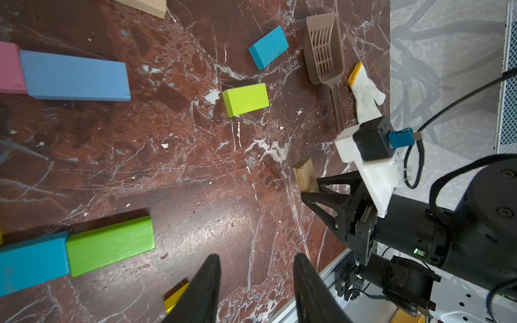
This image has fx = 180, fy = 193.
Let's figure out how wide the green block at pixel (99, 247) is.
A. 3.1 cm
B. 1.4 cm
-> A. 3.1 cm
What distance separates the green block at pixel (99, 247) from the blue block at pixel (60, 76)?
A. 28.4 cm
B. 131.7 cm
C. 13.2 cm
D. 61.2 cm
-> C. 13.2 cm
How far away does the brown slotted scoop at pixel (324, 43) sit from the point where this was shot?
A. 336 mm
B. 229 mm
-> A. 336 mm
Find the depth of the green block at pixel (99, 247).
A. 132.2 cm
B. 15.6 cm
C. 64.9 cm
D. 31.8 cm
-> B. 15.6 cm
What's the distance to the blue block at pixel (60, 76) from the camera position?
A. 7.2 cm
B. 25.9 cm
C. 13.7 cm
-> C. 13.7 cm
